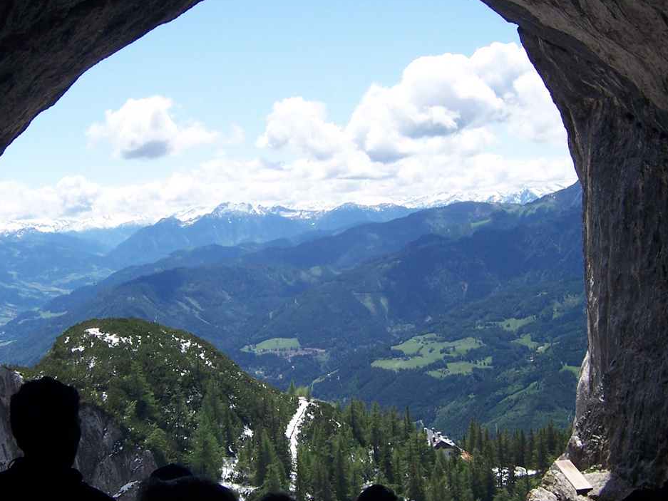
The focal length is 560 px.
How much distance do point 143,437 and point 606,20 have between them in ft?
217

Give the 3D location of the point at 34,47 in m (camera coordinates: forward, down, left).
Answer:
(6.31, -2.42, 3.57)

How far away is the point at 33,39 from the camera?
20.2 feet

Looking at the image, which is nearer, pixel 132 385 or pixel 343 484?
pixel 343 484

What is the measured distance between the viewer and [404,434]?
248ft

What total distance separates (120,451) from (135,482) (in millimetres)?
6347

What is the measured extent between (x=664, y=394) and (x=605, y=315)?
12.9 feet

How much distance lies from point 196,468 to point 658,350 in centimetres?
5799

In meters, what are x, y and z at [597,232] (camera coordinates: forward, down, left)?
(16.21, -0.47, -7.04)

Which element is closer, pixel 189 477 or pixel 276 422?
pixel 189 477

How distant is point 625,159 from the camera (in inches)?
548

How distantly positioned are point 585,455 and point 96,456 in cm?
5689

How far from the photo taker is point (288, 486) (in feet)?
195

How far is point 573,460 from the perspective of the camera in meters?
16.0

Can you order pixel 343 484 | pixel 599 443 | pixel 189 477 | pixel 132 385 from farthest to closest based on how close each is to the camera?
pixel 132 385, pixel 343 484, pixel 599 443, pixel 189 477

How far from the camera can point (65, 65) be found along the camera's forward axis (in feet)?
24.9

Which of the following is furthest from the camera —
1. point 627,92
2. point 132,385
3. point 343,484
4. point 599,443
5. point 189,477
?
point 132,385

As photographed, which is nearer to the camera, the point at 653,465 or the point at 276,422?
the point at 653,465

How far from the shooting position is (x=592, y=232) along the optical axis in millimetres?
16742

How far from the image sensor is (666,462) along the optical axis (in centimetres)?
1134

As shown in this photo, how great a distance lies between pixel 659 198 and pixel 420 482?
50454 mm

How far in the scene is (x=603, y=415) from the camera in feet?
47.8

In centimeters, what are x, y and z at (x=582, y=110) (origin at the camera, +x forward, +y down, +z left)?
(1584, -371, -651)
